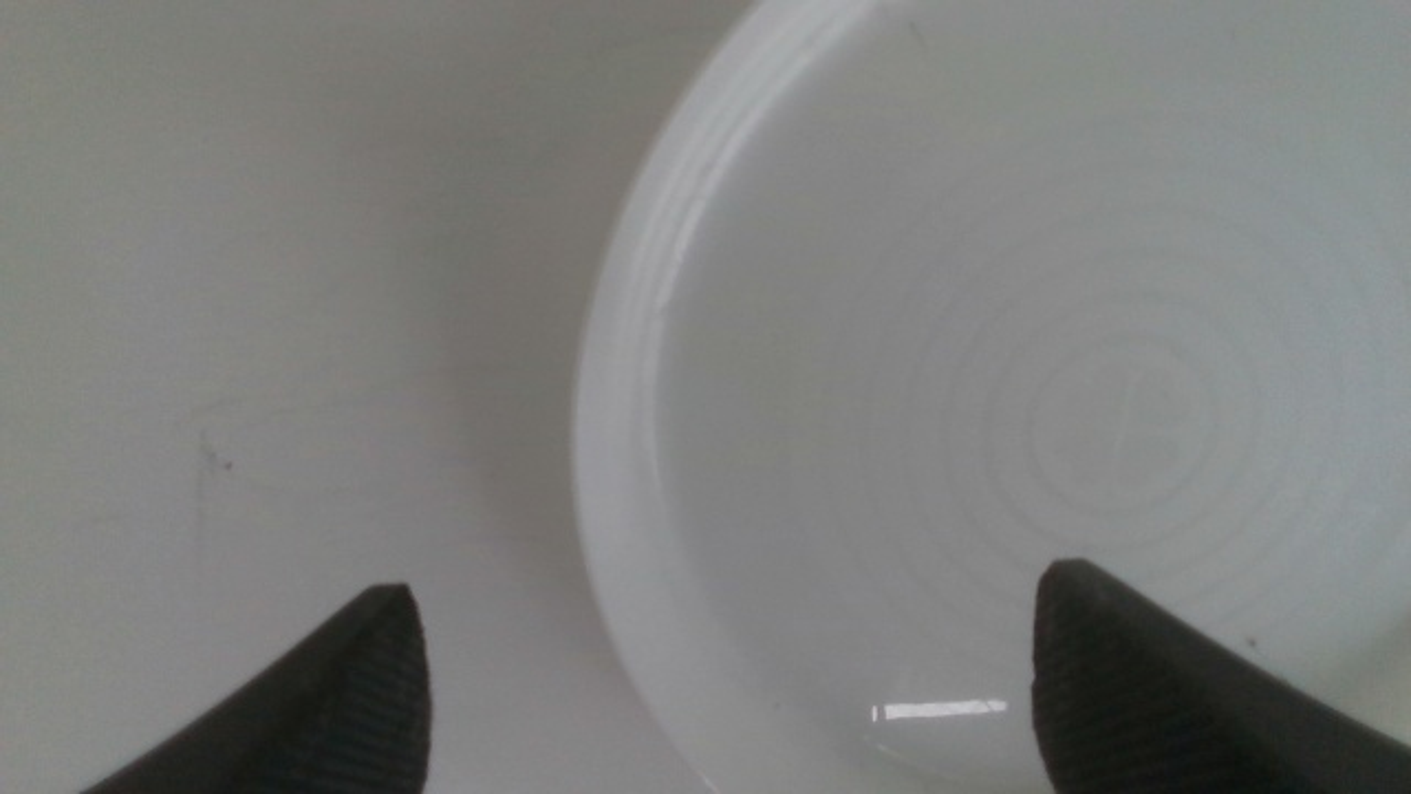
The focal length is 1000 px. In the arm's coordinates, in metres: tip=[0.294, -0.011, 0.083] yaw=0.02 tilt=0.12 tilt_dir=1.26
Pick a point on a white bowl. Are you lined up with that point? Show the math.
White bowl: pixel (1002, 320)
Going straight down, the gripper lands at: (715, 492)
Gap right in the image ≈ 0.049 m
Gap up in the image ≈ 0.029 m
Image right, in the arm's axes = (cos(yaw), sin(yaw)) = (cos(0.02), sin(0.02)) = (1.000, 0.020)
Image up, in the arm's axes = (-sin(yaw), cos(yaw)) = (-0.020, 1.000)
Move = gap right × image right + gap up × image up = 0.049 × (1.000, 0.020) + 0.029 × (-0.020, 1.000) = (0.048, 0.030) m
New position = tip + move = (0.294, -0.011) + (0.048, 0.030) = (0.342, 0.019) m
Distance to move = √(0.048² + 0.030²) = 0.057 m
Lined up (within 0.02 m)? 0.057 ≥ 0.02, so no
